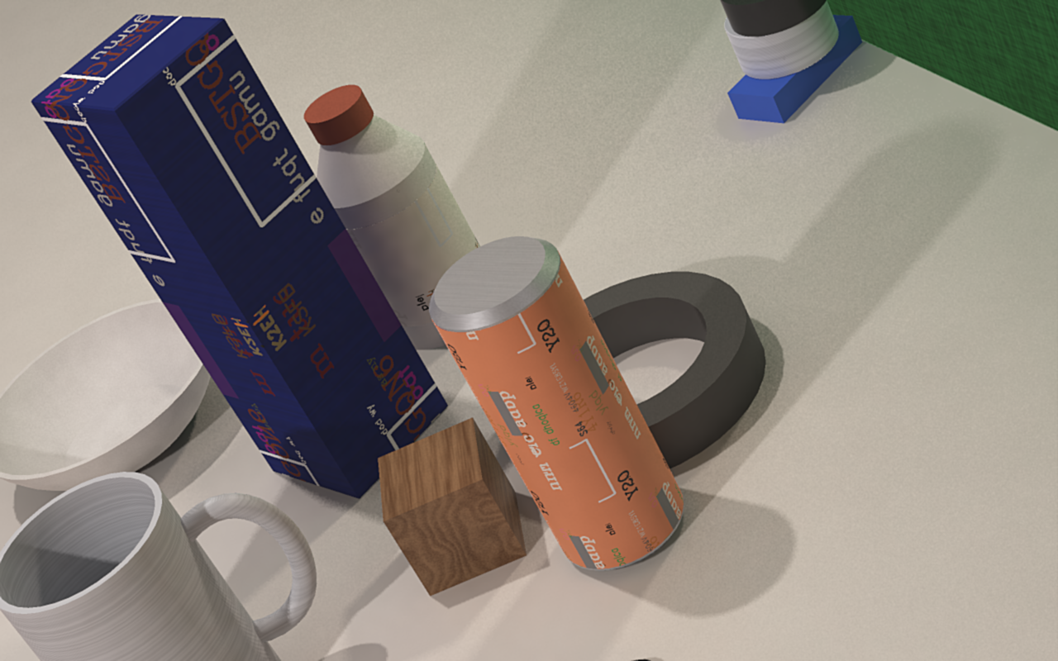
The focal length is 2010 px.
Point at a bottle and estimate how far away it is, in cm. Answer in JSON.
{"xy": [389, 204], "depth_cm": 93.3}
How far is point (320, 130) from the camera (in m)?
0.927
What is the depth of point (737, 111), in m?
1.026
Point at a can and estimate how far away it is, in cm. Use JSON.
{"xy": [557, 401], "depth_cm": 74.2}
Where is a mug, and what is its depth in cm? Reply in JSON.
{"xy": [150, 585], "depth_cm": 75.4}
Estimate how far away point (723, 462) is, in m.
0.818
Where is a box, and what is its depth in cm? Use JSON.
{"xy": [243, 247], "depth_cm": 84.2}
